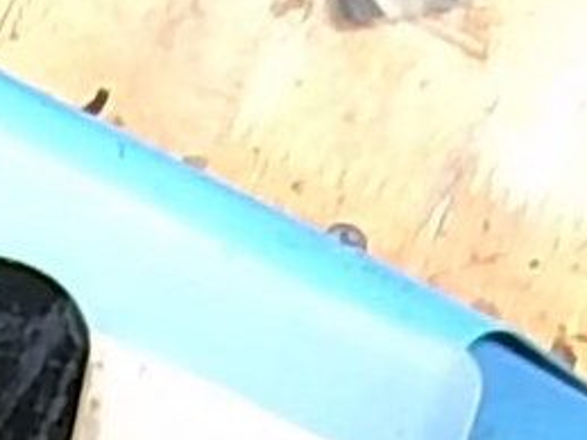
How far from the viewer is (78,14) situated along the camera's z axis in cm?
29.4

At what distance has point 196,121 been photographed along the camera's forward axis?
11.62 inches

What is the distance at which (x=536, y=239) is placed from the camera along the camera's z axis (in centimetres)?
30.3

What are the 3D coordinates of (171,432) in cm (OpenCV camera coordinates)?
(-1.3, 2.2, 15.9)

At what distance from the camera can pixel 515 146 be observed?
0.303 metres

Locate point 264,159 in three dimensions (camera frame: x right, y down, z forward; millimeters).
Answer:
(-6, -12, 297)

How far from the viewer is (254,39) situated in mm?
297

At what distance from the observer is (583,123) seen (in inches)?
12.00

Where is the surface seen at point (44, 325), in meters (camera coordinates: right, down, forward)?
(-0.025, 0.011, 0.155)

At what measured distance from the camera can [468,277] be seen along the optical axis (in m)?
0.302

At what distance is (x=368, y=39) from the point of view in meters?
0.300

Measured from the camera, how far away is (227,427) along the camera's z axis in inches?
6.29
